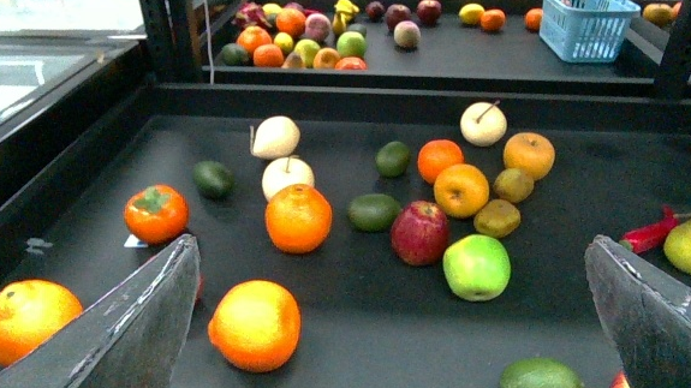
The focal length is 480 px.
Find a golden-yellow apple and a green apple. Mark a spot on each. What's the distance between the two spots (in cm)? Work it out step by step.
Golden-yellow apple: pixel (460, 191), depth ≈ 74.0 cm
Green apple: pixel (478, 266), depth ≈ 58.8 cm
Gap across the image ≈ 7.9 cm
Depth gap = 74.0 − 58.8 = 15.2 cm
Distance = √(gap across the image² + depth gap²) = √(7.9² + 15.2²) = 17.1 cm
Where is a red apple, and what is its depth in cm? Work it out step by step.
Location: (421, 233)
Edges: (406, 262), (435, 203)
Apparent span = √((435 − 406)² + (262 − 203)²) = 66 px
Real span ≈ 9.1 cm
Depth = focal length × real span ÷ apparent span = 480 × 9.1 ÷ 66 = 66.2 cm
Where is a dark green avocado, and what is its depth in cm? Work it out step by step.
Location: (214, 179)
Edges: (194, 180), (233, 180)
Apparent span = 233 − 194 = 39 px
Real span ≈ 6.6 cm
Depth = focal length × real span ÷ apparent span = 480 × 6.6 ÷ 39 = 81.2 cm
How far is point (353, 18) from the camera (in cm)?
179.5
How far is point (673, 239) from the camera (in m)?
0.665
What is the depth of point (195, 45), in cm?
105.6
